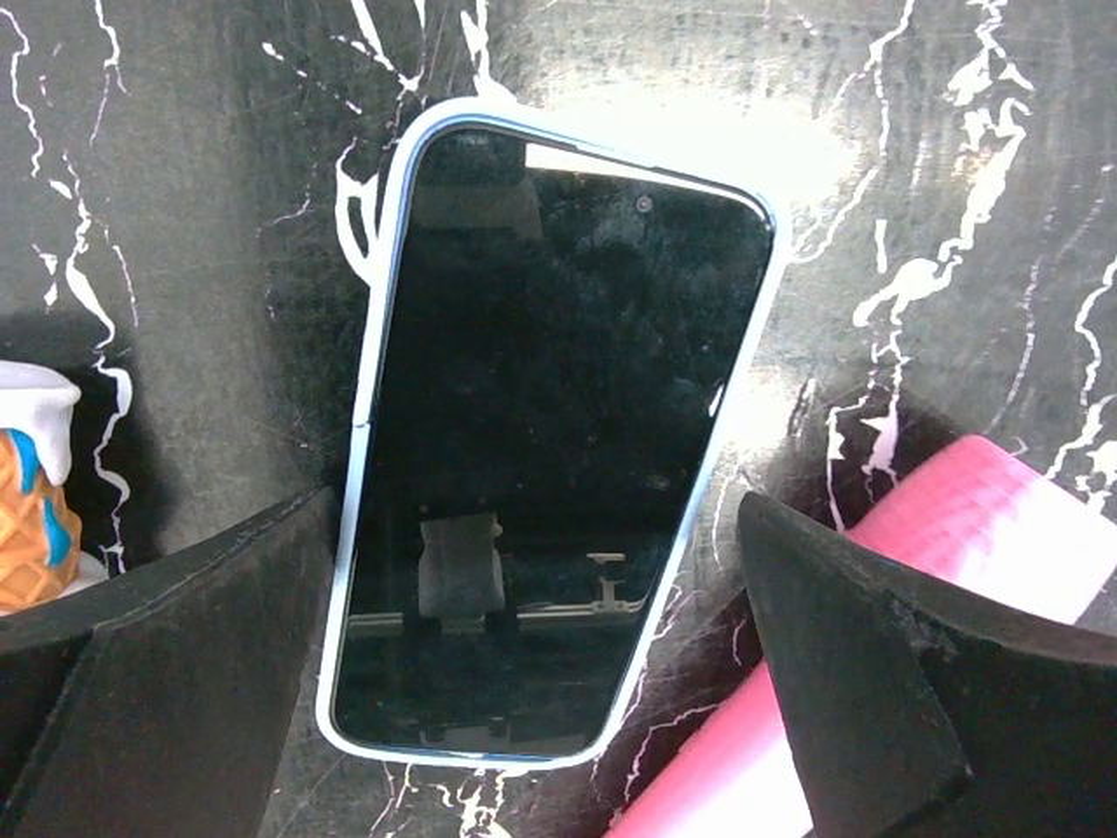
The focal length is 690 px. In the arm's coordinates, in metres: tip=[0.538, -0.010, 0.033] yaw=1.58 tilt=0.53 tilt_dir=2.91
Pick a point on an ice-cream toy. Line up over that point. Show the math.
Ice-cream toy: pixel (44, 566)
Going straight down, the gripper lands at: (534, 499)
Gap right in the image ≈ -0.093 m
Gap up in the image ≈ 0.000 m
Image right, in the arm's axes = (cos(yaw), sin(yaw)) = (cos(1.58), sin(1.58)) = (-0.009, 1.000)
Image up, in the arm's axes = (-sin(yaw), cos(yaw)) = (-1.000, -0.009)
Move = gap right × image right + gap up × image up = -0.093 × (-0.009, 1.000) + 0.000 × (-1.000, -0.009) = (0.001, -0.093) m
Target = tip + move = (0.538, -0.010) + (0.001, -0.093) = (0.539, -0.103) m
Length of the move = √(0.001² + (-0.093)²) = 0.093 m
Lined up already (within 0.02 m)? 0.093 ≥ 0.02, so no
